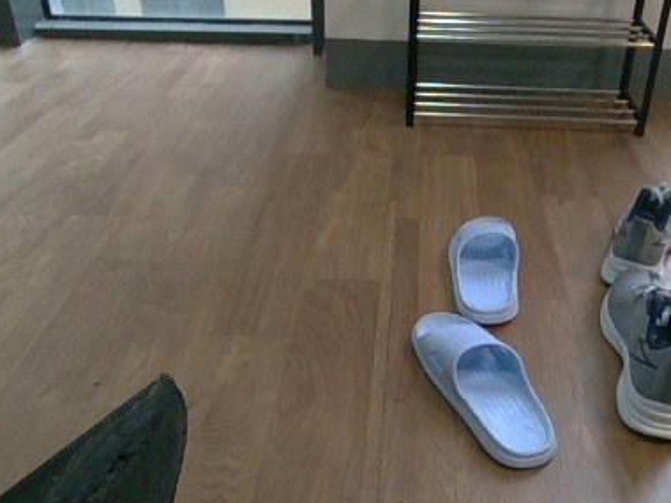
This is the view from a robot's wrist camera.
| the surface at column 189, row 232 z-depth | 1.146 meters |
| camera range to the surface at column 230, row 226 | 1.158 meters |
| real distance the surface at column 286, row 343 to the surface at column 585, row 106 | 1.011 meters |
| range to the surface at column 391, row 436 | 0.764 meters |
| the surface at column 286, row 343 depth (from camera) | 0.901 meters |
